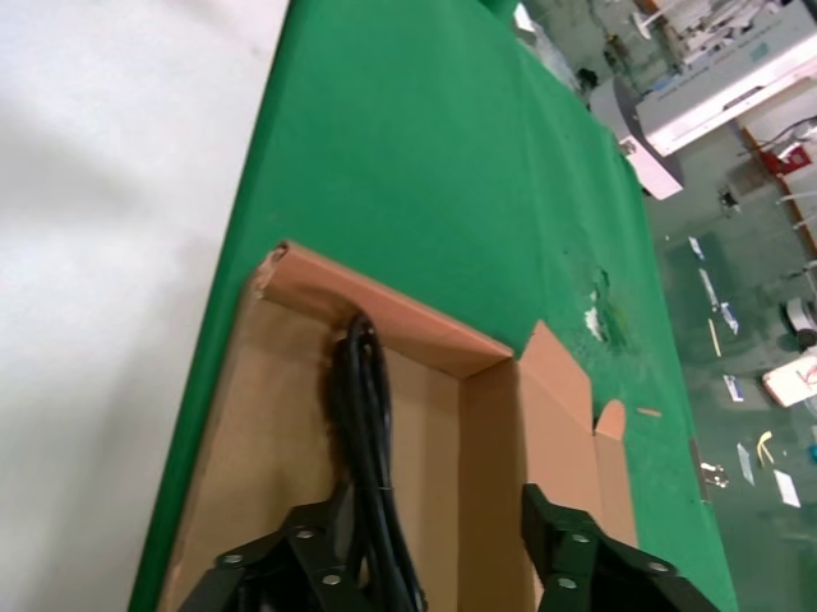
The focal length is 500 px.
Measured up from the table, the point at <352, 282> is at 0.046 meters.
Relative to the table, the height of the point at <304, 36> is 0.000 meters.
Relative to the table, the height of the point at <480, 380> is 0.017 meters.
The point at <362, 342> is 0.018 meters above the table.
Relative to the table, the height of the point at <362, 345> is 0.018 meters.
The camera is 0.245 meters above the table.
